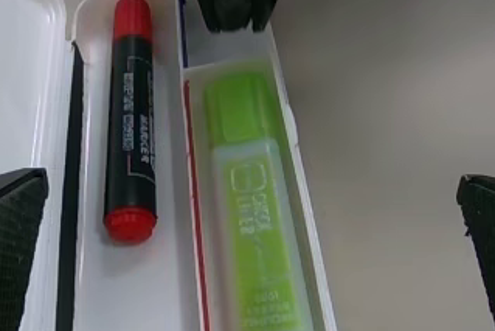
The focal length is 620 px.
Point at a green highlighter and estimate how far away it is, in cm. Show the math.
Location: (261, 257)
Endpoints: (220, 225), (290, 215)
Span in the image = √((290 - 220)² + (225 - 215)²) = 71 px
Actual span ≈ 2.6 cm
Depth = focal length · actual span / span in the image = 620 · 2.6 / 71 = 22.7 cm
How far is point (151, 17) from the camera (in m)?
0.285
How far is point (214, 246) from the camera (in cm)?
22.6
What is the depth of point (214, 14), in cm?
22.9
